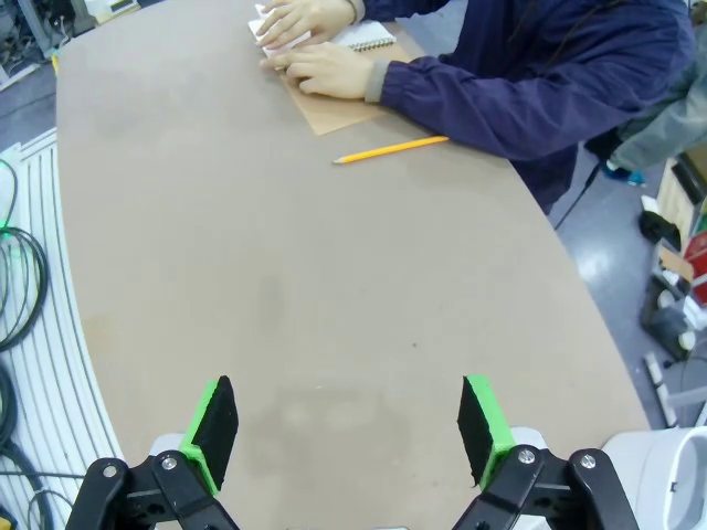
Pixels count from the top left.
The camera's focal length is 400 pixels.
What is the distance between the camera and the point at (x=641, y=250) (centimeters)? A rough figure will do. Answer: 158 cm
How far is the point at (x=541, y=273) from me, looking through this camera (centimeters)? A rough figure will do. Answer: 47 cm
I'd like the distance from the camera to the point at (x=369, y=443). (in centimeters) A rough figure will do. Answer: 39 cm
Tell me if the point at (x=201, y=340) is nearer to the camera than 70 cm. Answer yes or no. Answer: yes
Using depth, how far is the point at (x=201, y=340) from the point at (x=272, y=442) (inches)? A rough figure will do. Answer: 5 in
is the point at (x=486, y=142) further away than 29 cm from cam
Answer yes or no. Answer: yes
